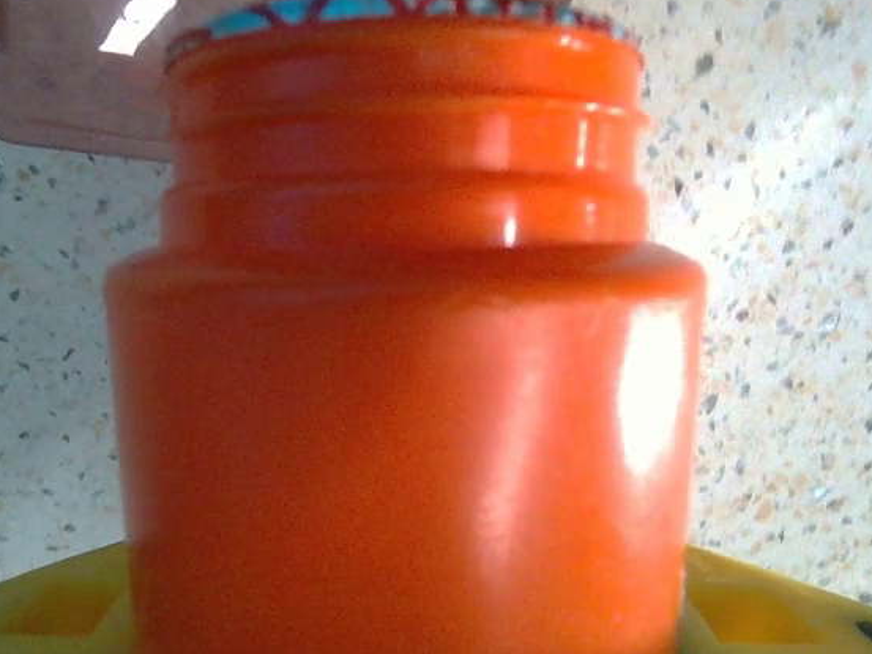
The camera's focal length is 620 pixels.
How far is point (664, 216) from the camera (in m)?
0.123
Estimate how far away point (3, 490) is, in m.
0.132
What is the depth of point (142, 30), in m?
0.081
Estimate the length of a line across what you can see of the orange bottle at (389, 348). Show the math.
Physical size ≈ 5.1 cm
Edges: (112, 348), (697, 348)
Size in pixels = 697 - 112 = 585 px
